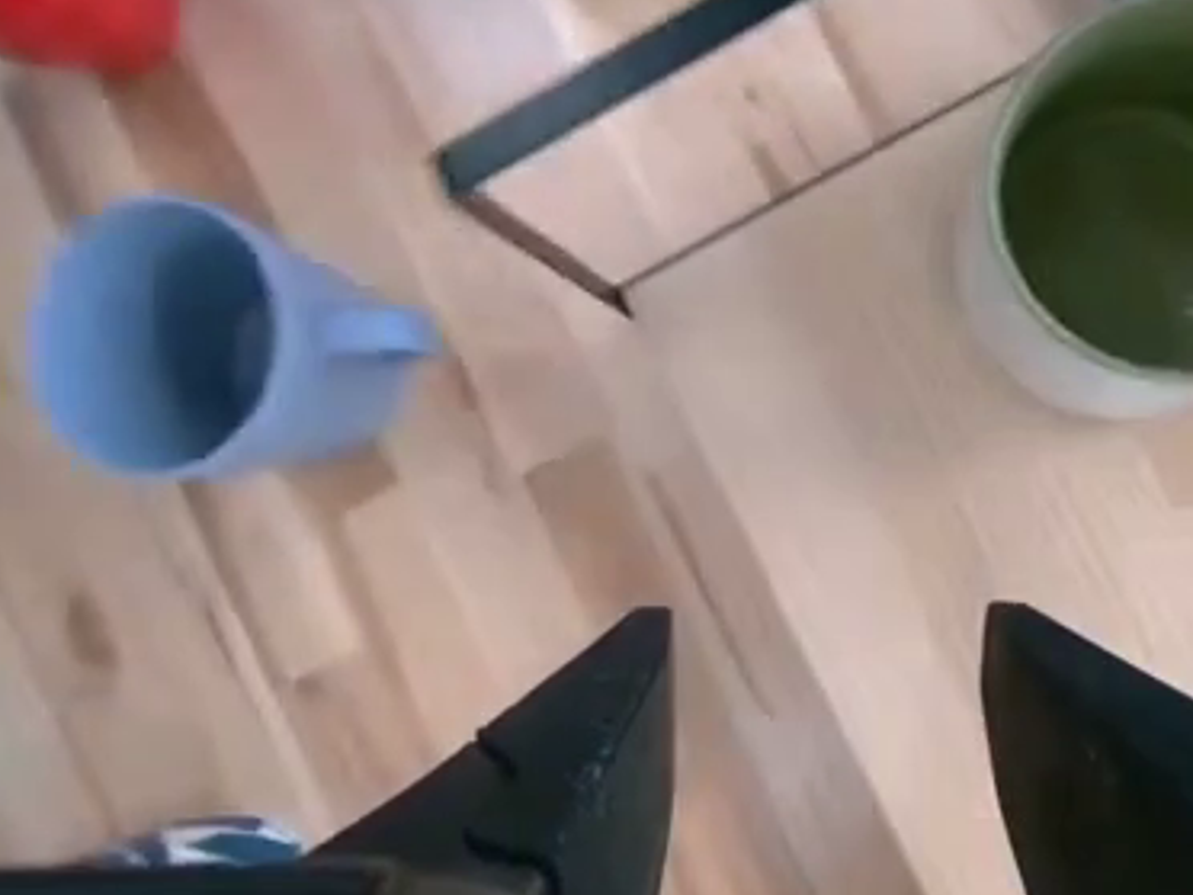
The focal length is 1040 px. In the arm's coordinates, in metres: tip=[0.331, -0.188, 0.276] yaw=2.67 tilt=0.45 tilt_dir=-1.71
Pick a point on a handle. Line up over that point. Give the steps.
Handle: pixel (380, 332)
Spot straight below the gripper: (881, 574)
Offset right in the picture ≈ -0.153 m
Offset up in the picture ≈ 0.076 m
Picture right, in the arm's axes = (cos(yaw), sin(yaw)) = (cos(2.67), sin(2.67)) = (-0.891, 0.454)
Picture up, in the arm's axes = (-sin(yaw), cos(yaw)) = (-0.454, -0.891)
Move = offset right · picture right + offset up · picture up = -0.153 · (-0.891, 0.454) + 0.076 · (-0.454, -0.891) = (0.102, -0.137) m
Target = tip + move = (0.331, -0.188) + (0.102, -0.137) = (0.433, -0.325) m
Length of the move = √(0.102² + (-0.137)²) = 0.171 m
Lined up before moving (within 0.02 m)? 0.171 ≥ 0.02, so no
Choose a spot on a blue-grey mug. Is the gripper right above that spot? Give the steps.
Blue-grey mug: pixel (222, 360)
Spot straight below the gripper: (881, 574)
Offset right in the picture ≈ -0.253 m
Offset up in the picture ≈ 0.081 m
Picture right, in the arm's axes = (cos(yaw), sin(yaw)) = (cos(2.67), sin(2.67)) = (-0.891, 0.454)
Picture up, in the arm's axes = (-sin(yaw), cos(yaw)) = (-0.454, -0.891)
Move = offset right · picture right + offset up · picture up = -0.253 · (-0.891, 0.454) + 0.081 · (-0.454, -0.891) = (0.189, -0.187) m
Target = tip + move = (0.331, -0.188) + (0.189, -0.187) = (0.520, -0.375) m
Length of the move = √(0.189² + (-0.187)²) = 0.266 m
Lined up (within 0.02 m)? 0.266 ≥ 0.02, so no
